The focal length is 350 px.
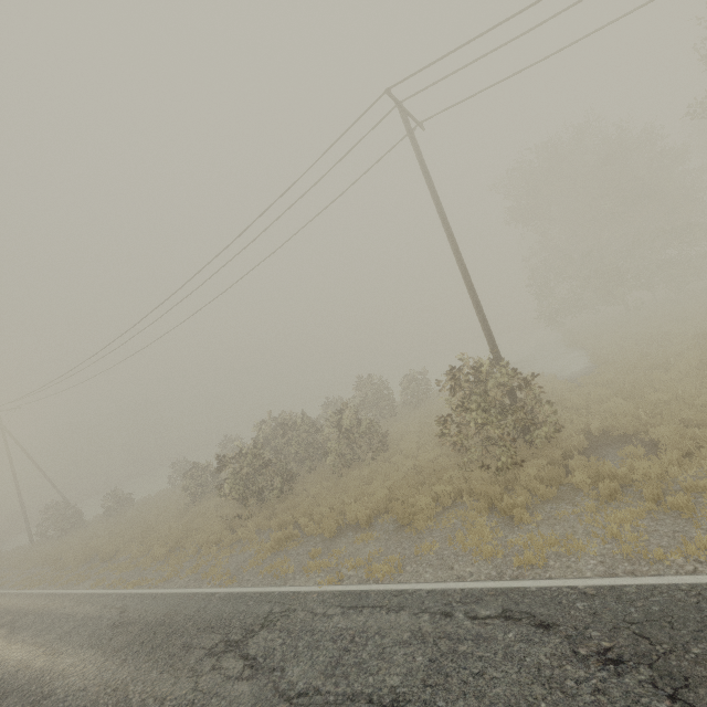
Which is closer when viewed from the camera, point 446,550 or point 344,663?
point 344,663

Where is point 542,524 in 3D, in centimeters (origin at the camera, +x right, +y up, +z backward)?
(404, -364, -754)

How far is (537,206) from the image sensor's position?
2803 cm

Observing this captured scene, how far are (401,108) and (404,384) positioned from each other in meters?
17.1

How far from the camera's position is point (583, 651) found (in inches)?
174

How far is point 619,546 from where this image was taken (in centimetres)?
612

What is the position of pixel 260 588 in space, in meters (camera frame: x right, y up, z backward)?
(-2.38, -5.98, -9.00)

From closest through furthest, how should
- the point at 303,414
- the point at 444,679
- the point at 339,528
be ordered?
the point at 444,679
the point at 339,528
the point at 303,414

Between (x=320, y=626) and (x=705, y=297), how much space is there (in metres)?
32.0

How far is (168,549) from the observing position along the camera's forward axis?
14836mm

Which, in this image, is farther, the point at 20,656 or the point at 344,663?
the point at 20,656

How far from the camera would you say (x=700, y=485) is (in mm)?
6695

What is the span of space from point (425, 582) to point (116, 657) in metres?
7.42

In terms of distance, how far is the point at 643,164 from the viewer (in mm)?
27750

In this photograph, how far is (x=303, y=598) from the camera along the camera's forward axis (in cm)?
784

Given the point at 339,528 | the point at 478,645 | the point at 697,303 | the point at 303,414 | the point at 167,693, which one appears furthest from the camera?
the point at 697,303

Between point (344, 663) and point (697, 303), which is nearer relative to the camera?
point (344, 663)

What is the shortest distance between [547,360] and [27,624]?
30.5 metres

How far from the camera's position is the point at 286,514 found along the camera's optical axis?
44.3 feet

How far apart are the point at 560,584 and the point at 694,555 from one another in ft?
6.59

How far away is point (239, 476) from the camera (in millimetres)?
15008

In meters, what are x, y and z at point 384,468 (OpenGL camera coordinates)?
(1.24, -4.53, -13.88)
